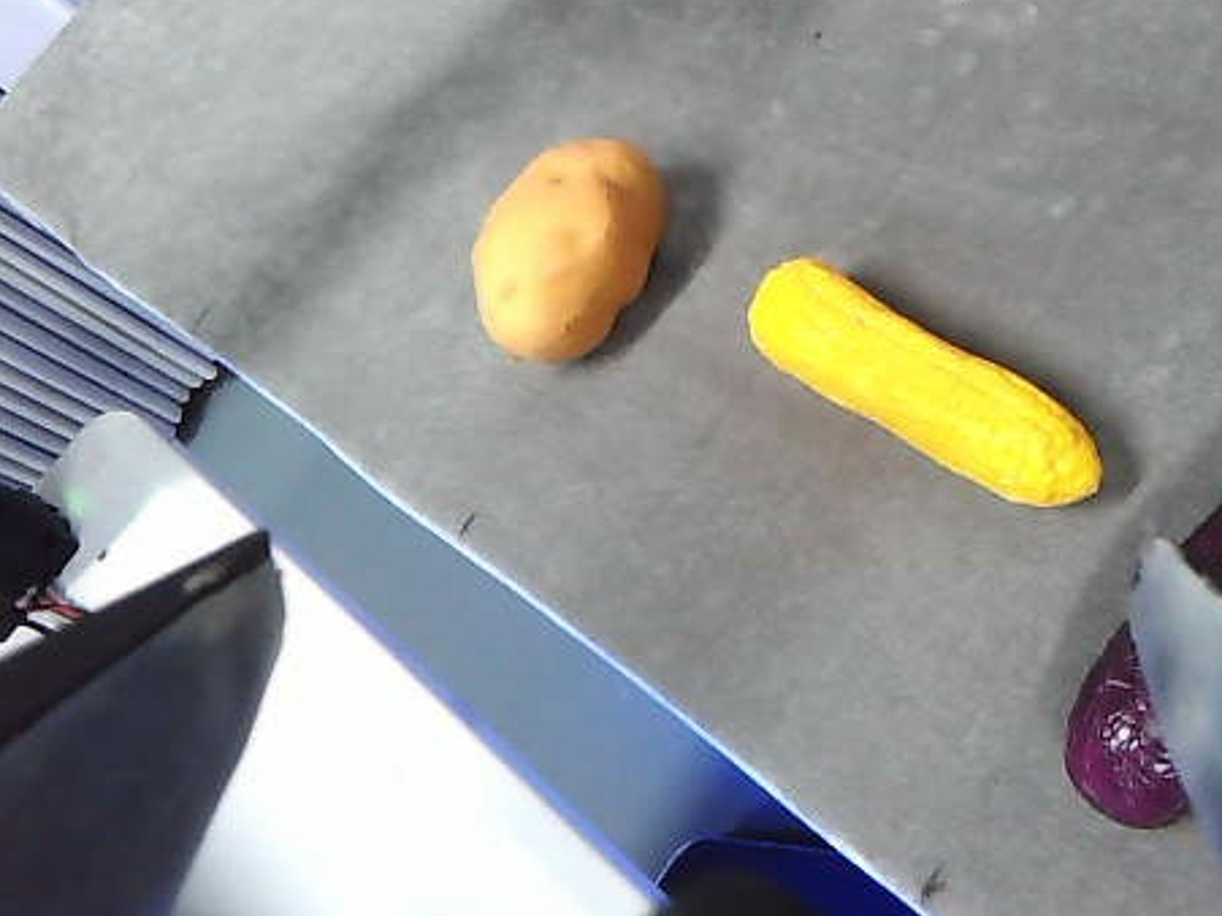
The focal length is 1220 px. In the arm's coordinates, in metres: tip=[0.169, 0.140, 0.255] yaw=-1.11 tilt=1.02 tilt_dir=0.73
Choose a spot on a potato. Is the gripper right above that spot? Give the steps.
Potato: pixel (570, 247)
Spot straight below the gripper: (1061, 912)
Gap right in the picture: about -0.136 m
Gap up in the picture: about 0.218 m
Picture right, in the arm's axes = (cos(yaw), sin(yaw)) = (cos(-1.11), sin(-1.11)) = (0.445, -0.896)
Picture up, in the arm's axes = (-sin(yaw), cos(yaw)) = (0.896, 0.445)
Move = gap right * picture right + gap up * picture up = -0.136 * (0.445, -0.896) + 0.218 * (0.896, 0.445) = (0.135, 0.219) m
New position = tip + move = (0.169, 0.140) + (0.135, 0.219) = (0.304, 0.359) m
Length of the move = sqrt(0.135^2 + 0.219^2) = 0.257 m
Lined up (within 0.02 m)? 0.257 >= 0.02, so no
